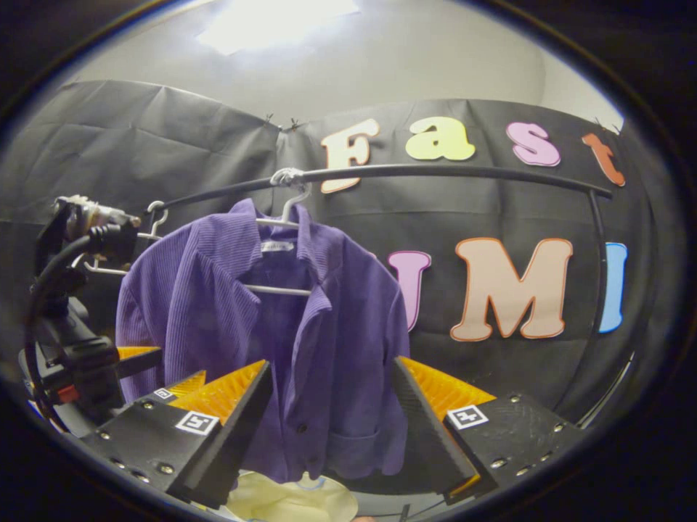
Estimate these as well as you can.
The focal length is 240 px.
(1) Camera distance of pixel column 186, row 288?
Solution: 0.213 meters
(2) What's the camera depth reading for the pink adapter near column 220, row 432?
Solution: pink adapter not found
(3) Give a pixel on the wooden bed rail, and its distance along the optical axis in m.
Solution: can't see any wooden bed rail
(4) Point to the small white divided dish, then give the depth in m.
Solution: not in the image
